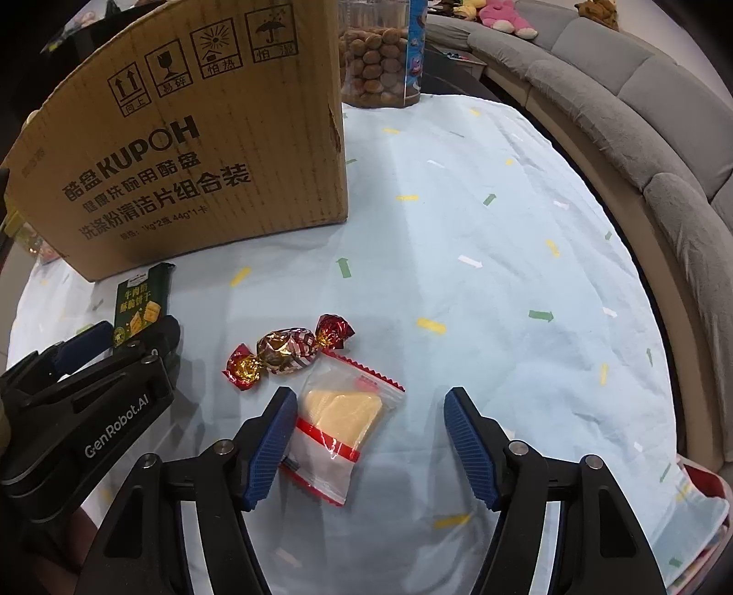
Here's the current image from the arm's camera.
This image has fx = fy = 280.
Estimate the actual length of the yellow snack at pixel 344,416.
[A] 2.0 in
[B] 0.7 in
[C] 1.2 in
[C]
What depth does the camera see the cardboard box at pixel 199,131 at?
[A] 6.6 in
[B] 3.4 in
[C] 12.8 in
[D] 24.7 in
[B]
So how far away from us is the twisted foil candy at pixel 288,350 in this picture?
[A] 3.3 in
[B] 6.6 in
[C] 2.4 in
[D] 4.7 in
[D]
